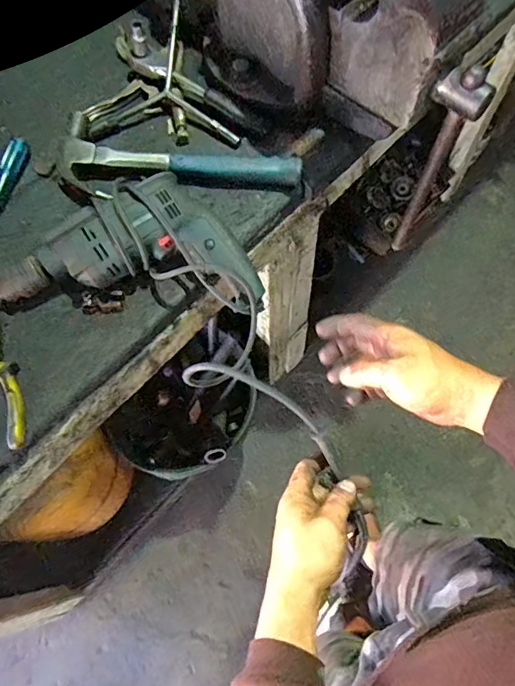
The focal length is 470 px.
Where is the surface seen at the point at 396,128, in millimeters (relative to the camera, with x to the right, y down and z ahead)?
(172, -266, 582)

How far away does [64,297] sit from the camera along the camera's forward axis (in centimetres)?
58.4

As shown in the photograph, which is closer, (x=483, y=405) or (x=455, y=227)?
(x=483, y=405)

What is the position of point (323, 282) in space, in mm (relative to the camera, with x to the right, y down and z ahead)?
(184, -167, 1303)

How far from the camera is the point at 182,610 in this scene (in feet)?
3.661

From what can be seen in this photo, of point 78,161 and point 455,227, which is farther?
point 455,227

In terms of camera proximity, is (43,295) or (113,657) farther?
(113,657)

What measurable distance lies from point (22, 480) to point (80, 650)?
0.765 meters

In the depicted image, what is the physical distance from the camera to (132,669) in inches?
42.15

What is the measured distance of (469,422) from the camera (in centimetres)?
39.6

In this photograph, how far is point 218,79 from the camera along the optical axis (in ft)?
2.129

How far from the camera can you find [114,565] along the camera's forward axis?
1112 millimetres

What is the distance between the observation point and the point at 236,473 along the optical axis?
3.962 feet

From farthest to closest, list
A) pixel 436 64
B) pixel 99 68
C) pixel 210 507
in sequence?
pixel 210 507
pixel 99 68
pixel 436 64

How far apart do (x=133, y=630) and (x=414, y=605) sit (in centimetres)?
80.2

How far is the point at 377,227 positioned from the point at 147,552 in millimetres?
1001

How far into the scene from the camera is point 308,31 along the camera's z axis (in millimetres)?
541

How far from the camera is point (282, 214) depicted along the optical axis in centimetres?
63.3

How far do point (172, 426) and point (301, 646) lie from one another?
630 millimetres

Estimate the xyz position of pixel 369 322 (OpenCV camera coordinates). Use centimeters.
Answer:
(10.8, -1.9, 45.1)

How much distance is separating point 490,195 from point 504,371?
0.525 m

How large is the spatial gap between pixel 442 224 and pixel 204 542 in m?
1.072

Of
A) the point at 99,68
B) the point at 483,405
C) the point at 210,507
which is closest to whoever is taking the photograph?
the point at 483,405
